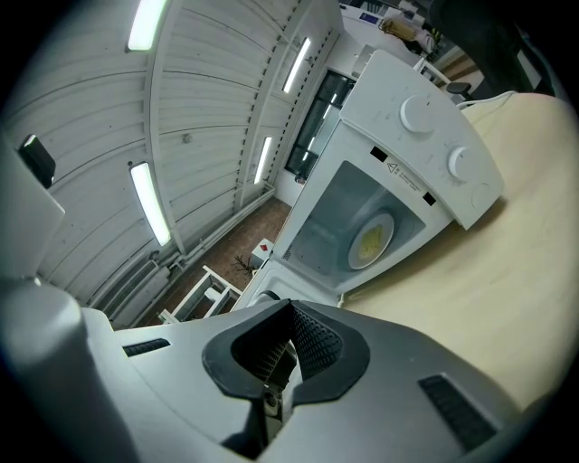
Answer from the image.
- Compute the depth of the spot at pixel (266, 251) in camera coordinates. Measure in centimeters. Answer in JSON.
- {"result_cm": 317.3}
